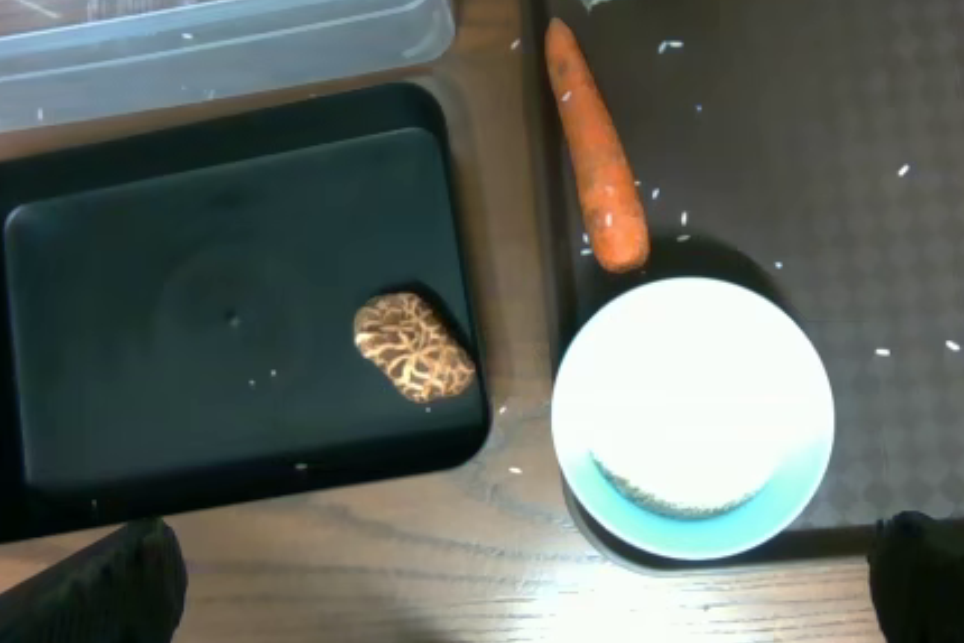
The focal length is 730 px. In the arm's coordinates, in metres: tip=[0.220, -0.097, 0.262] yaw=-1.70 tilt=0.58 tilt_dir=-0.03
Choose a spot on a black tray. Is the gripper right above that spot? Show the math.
Black tray: pixel (155, 265)
Spot straight below the gripper: (556, 437)
Gap right in the image ≈ -0.216 m
Gap up in the image ≈ 0.084 m
Image right, in the arm's axes = (cos(yaw), sin(yaw)) = (cos(-1.70), sin(-1.70)) = (-0.129, -0.992)
Image up, in the arm's axes = (-sin(yaw), cos(yaw)) = (0.992, -0.129)
Move = gap right * image right + gap up * image up = -0.216 * (-0.129, -0.992) + 0.084 * (0.992, -0.129) = (0.111, 0.203) m
Goal = tip + move = (0.220, -0.097) + (0.111, 0.203) = (0.331, 0.106) m
Length of the move = sqrt(0.111^2 + 0.203^2) = 0.231 m
Lined up (within 0.02 m)? 0.231 >= 0.02, so no
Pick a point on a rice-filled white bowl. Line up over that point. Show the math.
Rice-filled white bowl: pixel (693, 415)
Spot straight below the gripper: (556, 437)
Gap right in the image ≈ 0.064 m
Gap up in the image ≈ 0.009 m
Image right, in the arm's axes = (cos(yaw), sin(yaw)) = (cos(-1.70), sin(-1.70)) = (-0.129, -0.992)
Image up, in the arm's axes = (-sin(yaw), cos(yaw)) = (0.992, -0.129)
Move = gap right * image right + gap up * image up = 0.064 * (-0.129, -0.992) + 0.009 * (0.992, -0.129) = (0.001, -0.065) m
Goal = tip + move = (0.220, -0.097) + (0.001, -0.065) = (0.221, -0.162) m
Length of the move = sqrt(0.001^2 + (-0.065)^2) = 0.065 m
Lined up already (within 0.02 m)? 0.065 >= 0.02, so no
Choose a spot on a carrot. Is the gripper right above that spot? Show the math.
Carrot: pixel (615, 218)
Spot straight below the gripper: (556, 437)
Gap right in the image ≈ 0.027 m
Gap up in the image ≈ 0.101 m
Image right, in the arm's axes = (cos(yaw), sin(yaw)) = (cos(-1.70), sin(-1.70)) = (-0.129, -0.992)
Image up, in the arm's axes = (-sin(yaw), cos(yaw)) = (0.992, -0.129)
Move = gap right * image right + gap up * image up = 0.027 * (-0.129, -0.992) + 0.101 * (0.992, -0.129) = (0.097, -0.040) m
Goal = tip + move = (0.220, -0.097) + (0.097, -0.040) = (0.317, -0.137) m
Length of the move = sqrt(0.097^2 + (-0.040)^2) = 0.105 m
Lined up (within 0.02 m)? 0.105 >= 0.02, so no
